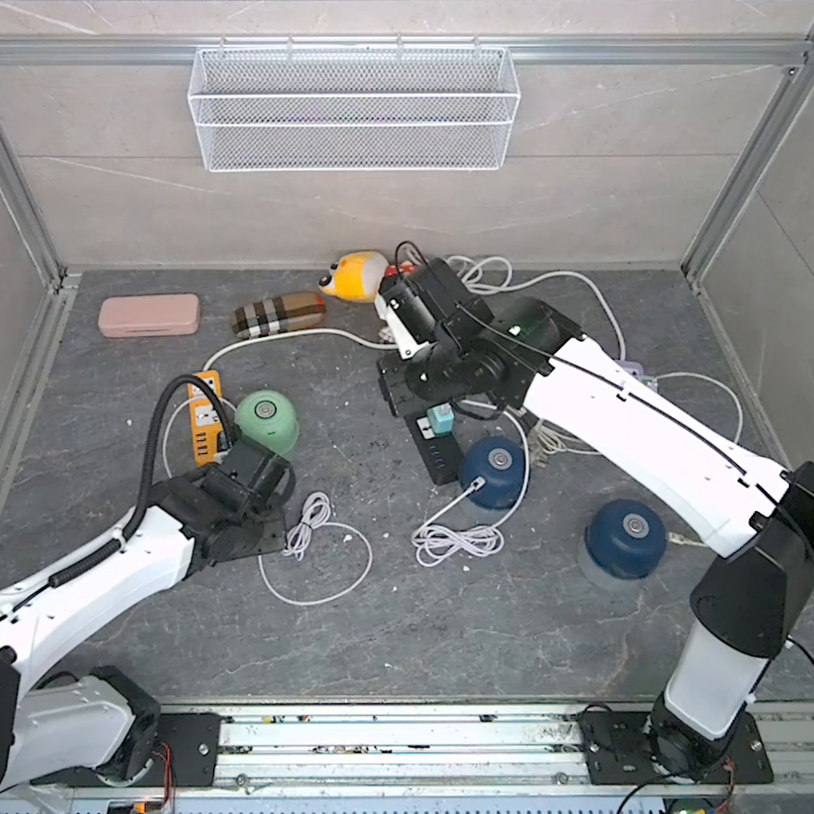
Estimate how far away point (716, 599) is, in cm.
48.4
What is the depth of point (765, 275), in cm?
110.8
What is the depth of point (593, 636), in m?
0.835
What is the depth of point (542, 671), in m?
0.809
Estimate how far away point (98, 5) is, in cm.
90.1
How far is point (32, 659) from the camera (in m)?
0.442
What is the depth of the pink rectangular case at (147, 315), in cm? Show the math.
Real size ≈ 16.9 cm
Endpoints: (97, 315), (197, 315)
Apparent size = 197 − 97 = 100 px
Focal length ≈ 670 px
Depth = focal length × real size ÷ apparent size = 670 × 16.9 ÷ 100 = 113.2 cm
